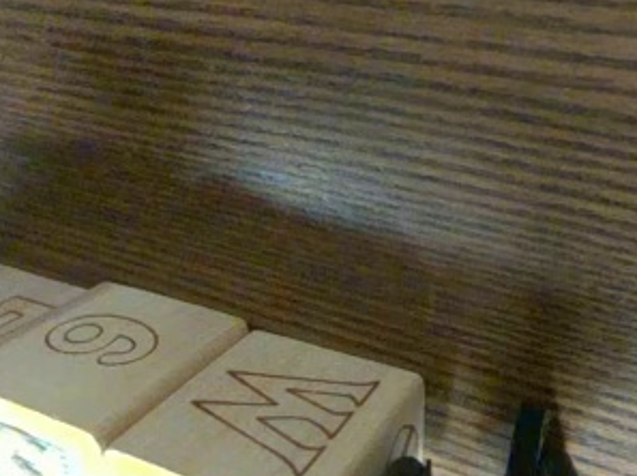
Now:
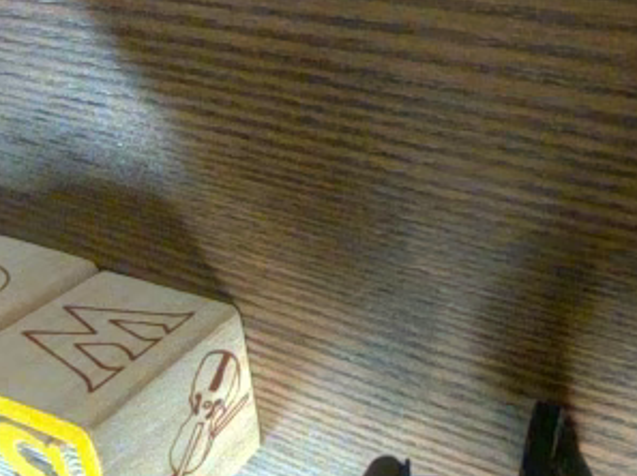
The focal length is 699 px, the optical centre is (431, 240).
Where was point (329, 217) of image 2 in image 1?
[526, 269]
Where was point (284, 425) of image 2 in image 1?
out of view
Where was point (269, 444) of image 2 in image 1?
out of view
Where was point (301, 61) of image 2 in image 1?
[519, 99]
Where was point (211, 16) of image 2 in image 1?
[414, 50]
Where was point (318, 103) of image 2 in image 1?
[533, 146]
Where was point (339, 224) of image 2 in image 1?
[538, 277]
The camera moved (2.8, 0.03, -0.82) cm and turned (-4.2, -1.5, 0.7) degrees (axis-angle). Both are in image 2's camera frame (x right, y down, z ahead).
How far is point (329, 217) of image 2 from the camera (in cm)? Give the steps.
In image 1: (526, 269)
Lens distortion: small
With the camera's turn undone = (526, 269) rotated by (4.2, 1.5, -0.7) degrees = (545, 216)
Parallax in x = 545 − 329 = 216 px
Pixels from centre = 545 − 431 = 114 px
Depth = (focal length × move right − pixels from centre × move ahead) ÷ parallax = (699 × 2.8 − 114 × (-0.82)) ÷ 216 = (1957.2 − (-93.48)) ÷ 216 = 2050.68 ÷ 216 = 9.5 cm
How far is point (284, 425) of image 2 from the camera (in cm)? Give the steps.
In image 1: out of view, so can't triangulate
Estimated depth ≈ 11.8 cm
